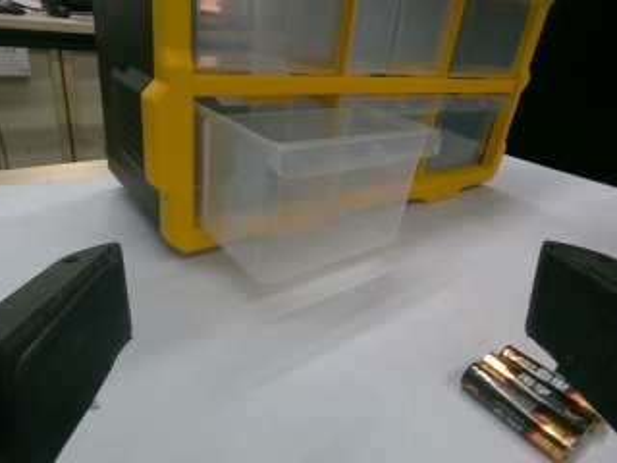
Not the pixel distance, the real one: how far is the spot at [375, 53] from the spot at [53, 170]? 13.1 in
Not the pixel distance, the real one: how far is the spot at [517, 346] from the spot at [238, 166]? 7.5 in
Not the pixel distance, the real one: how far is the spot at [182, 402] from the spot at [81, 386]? 4.9 in
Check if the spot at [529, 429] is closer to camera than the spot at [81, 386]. no
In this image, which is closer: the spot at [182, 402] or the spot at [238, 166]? the spot at [182, 402]
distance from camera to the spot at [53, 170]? 16.2 in
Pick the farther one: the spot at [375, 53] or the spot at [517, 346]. the spot at [375, 53]
